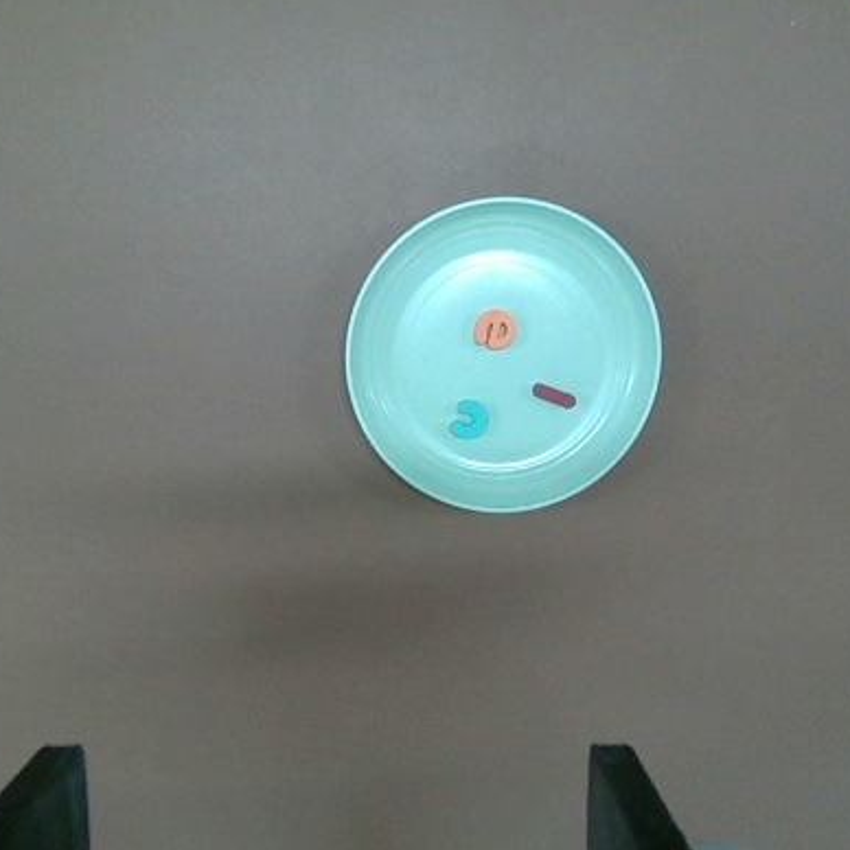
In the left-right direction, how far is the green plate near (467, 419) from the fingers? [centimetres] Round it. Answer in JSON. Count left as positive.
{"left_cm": -6}
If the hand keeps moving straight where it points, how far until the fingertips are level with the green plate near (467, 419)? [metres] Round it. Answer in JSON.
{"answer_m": 0.39}
